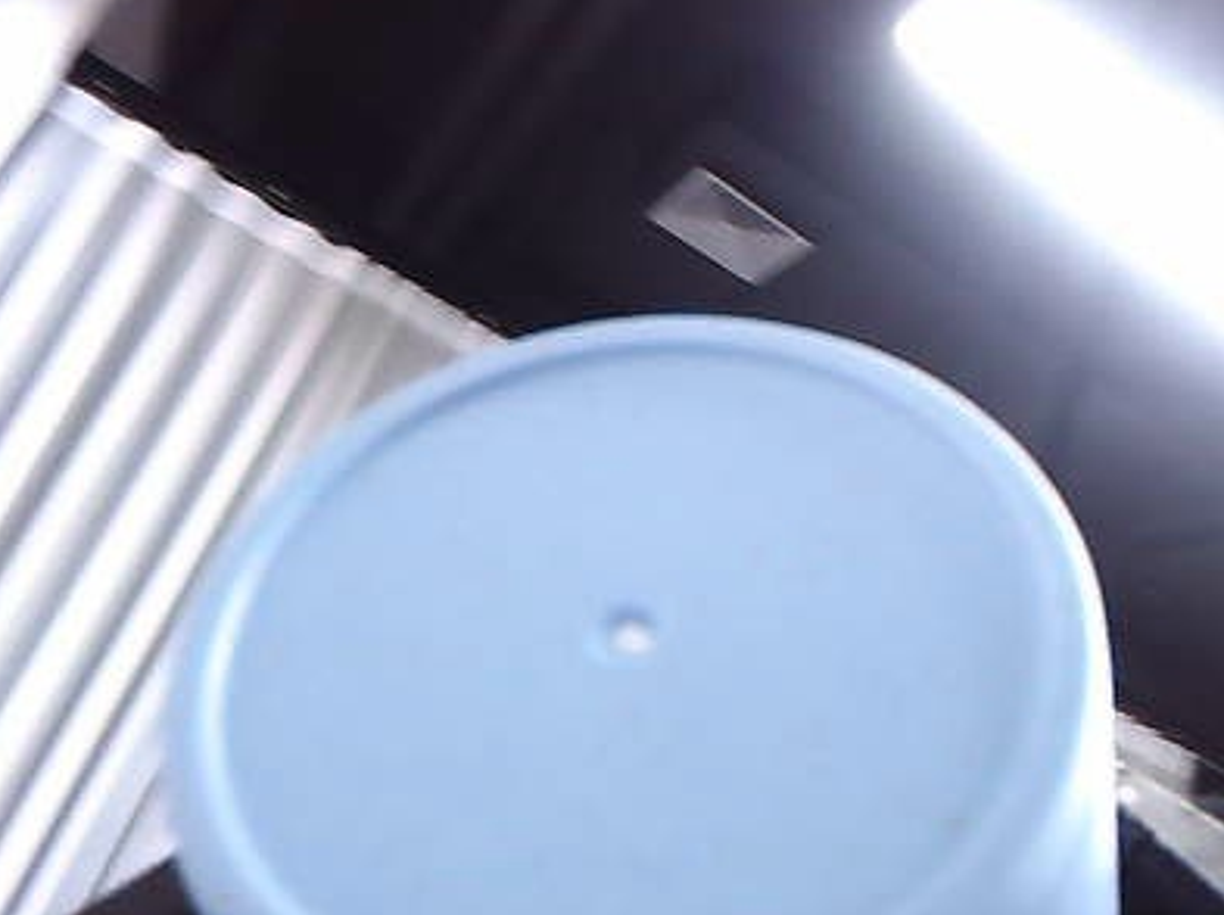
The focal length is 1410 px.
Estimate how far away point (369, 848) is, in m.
0.080
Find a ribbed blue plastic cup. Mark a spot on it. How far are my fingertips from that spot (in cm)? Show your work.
Where the fingertips would meet: at (704, 807), depth: about 13.3 cm
Ribbed blue plastic cup: at (643, 782), depth: about 8.1 cm
Forward = object depth - fingertip depth = 8.1 - 13.3 = -5.2 cm
Right of the fingertips: about -0.3 cm
Down from the fingertips: about -1.2 cm
Straight-line distance = sqrt(forward^2 + right^2 + down^2) = sqrt((-5.2)^2 + (-0.3)^2 + (-1.2)^2) = 5.3 cm
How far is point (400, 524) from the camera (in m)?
0.094
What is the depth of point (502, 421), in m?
0.099
